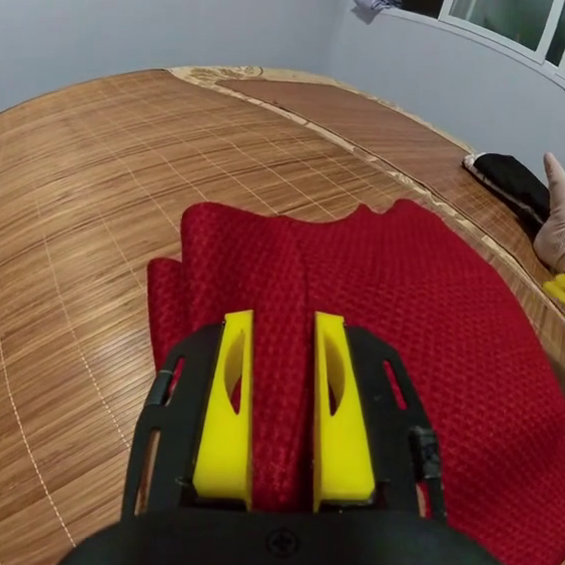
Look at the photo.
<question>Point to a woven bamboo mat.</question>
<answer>(x=49, y=213)</answer>
